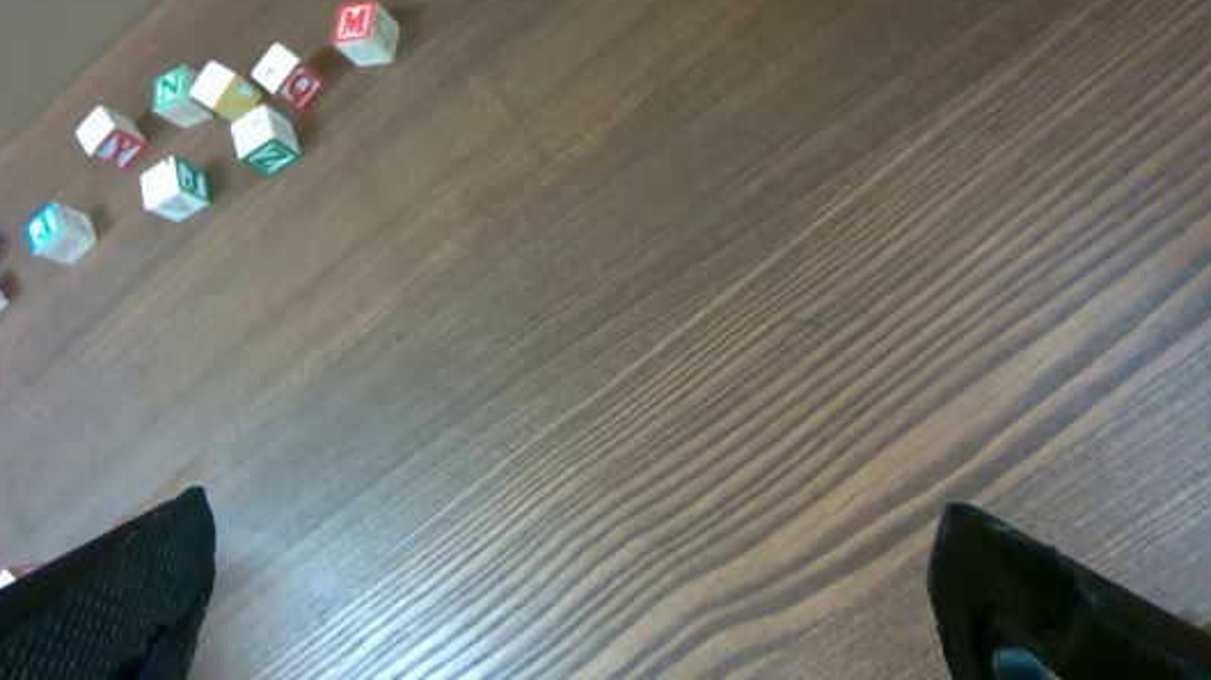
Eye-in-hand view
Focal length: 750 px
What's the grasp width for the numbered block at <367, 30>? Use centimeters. Approximately 4.2 cm.
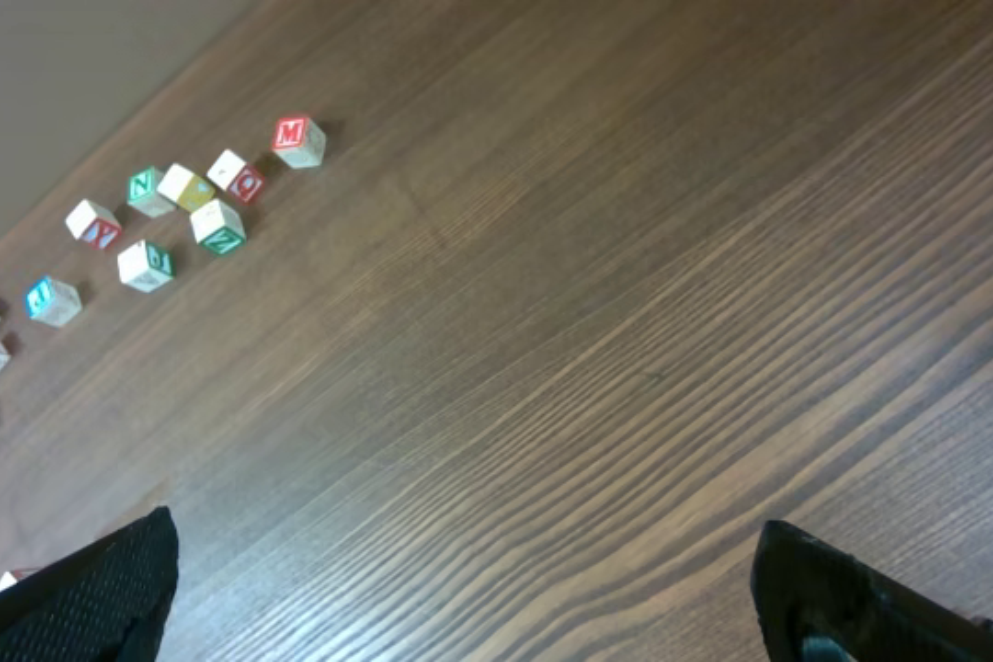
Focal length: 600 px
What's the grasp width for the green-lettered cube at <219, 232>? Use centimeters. Approximately 3.9 cm.
